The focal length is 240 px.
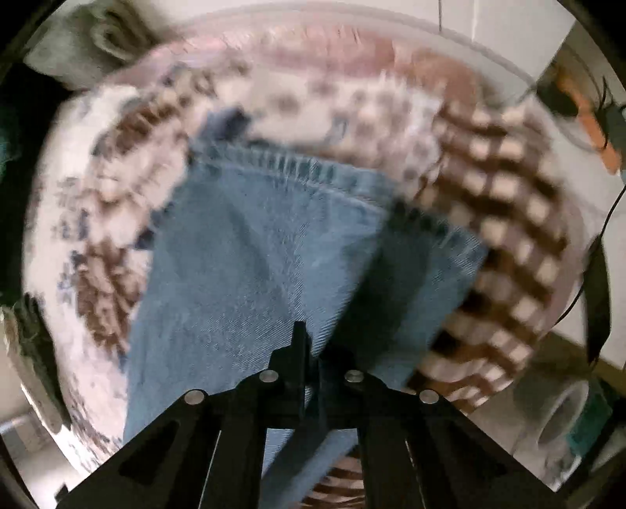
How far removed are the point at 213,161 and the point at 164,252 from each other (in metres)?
0.095

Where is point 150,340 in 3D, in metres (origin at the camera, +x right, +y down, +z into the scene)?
(-0.155, 0.068, 0.186)

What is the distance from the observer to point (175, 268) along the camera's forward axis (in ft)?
0.606

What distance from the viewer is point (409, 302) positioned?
13.2cm

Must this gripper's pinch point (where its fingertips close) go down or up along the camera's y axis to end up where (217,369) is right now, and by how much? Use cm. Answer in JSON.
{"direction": "down", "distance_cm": 3.4}

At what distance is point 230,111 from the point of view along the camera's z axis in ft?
0.653

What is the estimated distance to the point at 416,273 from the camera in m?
0.132

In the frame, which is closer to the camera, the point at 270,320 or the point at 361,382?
the point at 361,382

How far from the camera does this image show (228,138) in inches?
7.71

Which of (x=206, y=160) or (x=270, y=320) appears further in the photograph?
(x=206, y=160)

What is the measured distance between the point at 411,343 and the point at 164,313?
0.645 feet

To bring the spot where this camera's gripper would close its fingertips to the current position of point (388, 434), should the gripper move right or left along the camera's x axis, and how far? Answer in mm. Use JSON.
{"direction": "right", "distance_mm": 20}

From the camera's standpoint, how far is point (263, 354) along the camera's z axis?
13.8cm

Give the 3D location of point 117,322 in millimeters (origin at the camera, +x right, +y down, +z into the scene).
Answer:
(-226, 62, 209)

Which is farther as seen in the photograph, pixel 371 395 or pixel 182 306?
pixel 182 306

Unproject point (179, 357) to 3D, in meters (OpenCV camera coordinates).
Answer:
(-0.108, 0.073, 0.167)

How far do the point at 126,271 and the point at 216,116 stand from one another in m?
0.194

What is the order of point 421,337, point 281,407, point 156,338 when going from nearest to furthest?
point 281,407 → point 421,337 → point 156,338

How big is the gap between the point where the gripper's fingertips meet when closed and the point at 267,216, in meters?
0.084

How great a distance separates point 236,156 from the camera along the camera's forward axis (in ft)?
0.584

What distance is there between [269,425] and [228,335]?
0.096 metres

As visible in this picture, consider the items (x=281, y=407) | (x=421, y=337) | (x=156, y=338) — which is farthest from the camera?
(x=156, y=338)

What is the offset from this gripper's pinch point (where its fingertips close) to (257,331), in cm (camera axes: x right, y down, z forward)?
(-3.4, 0.2, 1.4)

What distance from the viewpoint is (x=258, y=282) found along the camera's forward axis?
151 mm

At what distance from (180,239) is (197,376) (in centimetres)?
11.5

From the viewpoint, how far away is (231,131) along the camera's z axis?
196mm

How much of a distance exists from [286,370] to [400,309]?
0.258 feet
